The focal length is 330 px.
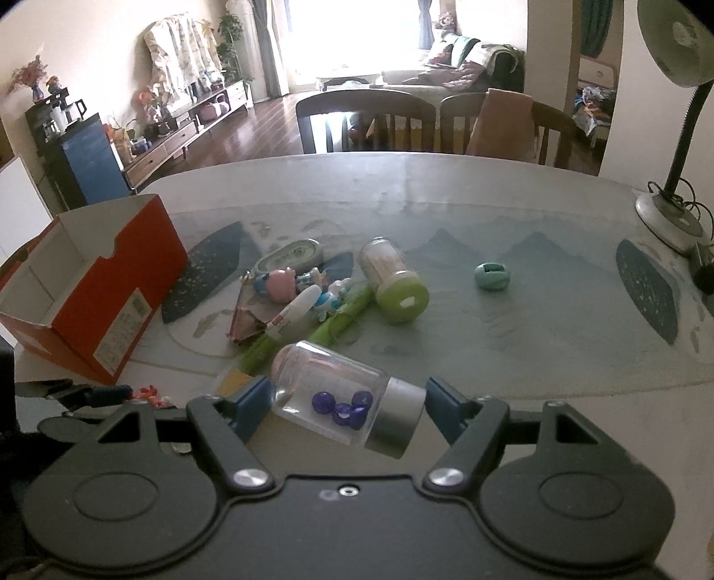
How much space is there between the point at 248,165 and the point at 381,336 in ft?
1.606

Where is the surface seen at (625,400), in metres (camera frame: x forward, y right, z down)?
(0.223, 0.258, 0.088)

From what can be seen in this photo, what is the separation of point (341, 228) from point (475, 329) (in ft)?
0.711

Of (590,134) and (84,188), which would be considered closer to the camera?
(84,188)

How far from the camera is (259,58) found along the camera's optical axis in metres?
3.610

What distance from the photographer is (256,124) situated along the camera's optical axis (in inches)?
130.51

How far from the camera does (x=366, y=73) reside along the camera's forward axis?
2609mm

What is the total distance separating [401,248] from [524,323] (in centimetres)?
16.4

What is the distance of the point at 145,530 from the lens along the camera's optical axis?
0.116ft

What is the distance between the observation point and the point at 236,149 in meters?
2.823

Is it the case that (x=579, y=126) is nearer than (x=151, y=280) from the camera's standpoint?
No

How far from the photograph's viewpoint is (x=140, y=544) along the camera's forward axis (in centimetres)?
3.2

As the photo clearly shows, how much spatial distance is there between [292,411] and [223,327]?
223mm

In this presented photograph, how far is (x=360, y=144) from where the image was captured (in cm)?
236.6

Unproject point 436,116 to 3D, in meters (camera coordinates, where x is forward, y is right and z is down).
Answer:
(0.826, 0.246, -0.548)

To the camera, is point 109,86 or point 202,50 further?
point 202,50

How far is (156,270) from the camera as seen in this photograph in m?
0.352
